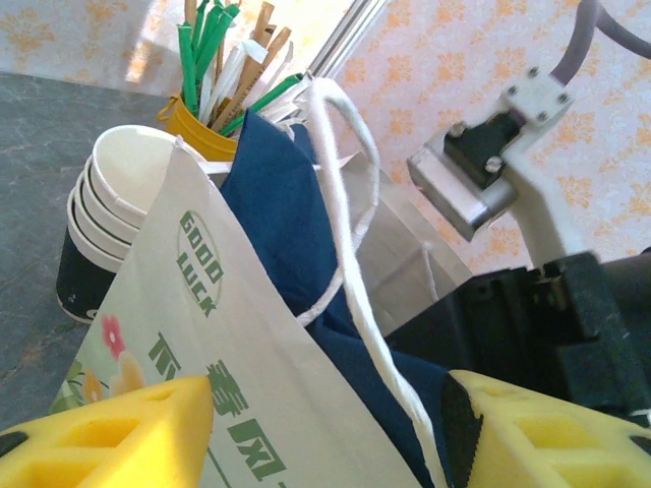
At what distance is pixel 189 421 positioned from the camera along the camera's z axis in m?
0.081

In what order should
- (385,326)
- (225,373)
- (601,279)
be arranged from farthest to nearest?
(385,326) > (225,373) > (601,279)

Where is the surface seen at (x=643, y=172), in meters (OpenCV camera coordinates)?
(0.445, -0.100, 0.546)

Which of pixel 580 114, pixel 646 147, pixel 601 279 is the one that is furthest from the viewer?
pixel 580 114

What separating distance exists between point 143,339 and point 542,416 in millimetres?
154

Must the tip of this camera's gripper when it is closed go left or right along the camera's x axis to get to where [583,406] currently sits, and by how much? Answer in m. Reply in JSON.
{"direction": "right", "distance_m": 0.066}

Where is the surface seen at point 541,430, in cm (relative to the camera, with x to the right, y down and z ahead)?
(3.9, 3.3, 7.1)

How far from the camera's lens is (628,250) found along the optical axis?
56.7cm

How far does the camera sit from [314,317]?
12.0 centimetres

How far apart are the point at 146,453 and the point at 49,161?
1.476ft

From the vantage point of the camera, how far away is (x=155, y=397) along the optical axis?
3.12 inches

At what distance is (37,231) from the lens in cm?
35.9

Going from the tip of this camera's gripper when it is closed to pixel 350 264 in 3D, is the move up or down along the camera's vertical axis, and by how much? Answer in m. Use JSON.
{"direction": "up", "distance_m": 0.030}

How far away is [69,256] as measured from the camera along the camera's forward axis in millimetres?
286

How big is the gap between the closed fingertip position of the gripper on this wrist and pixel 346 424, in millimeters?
25

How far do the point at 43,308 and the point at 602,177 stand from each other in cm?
69.8

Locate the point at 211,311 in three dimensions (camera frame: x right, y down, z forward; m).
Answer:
(-0.037, 0.023, 0.136)

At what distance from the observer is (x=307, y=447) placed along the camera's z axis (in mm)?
120

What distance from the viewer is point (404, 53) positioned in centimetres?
71.9

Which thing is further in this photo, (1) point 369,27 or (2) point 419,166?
(1) point 369,27

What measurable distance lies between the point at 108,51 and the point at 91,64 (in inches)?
1.16

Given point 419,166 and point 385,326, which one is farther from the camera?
point 385,326

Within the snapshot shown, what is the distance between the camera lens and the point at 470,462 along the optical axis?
0.248 feet

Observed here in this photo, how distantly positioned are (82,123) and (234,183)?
435 mm

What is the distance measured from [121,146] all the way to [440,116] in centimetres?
57.7

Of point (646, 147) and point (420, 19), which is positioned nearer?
point (646, 147)

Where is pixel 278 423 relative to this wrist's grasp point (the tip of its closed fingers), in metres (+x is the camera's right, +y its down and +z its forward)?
(-0.014, 0.021, 0.031)
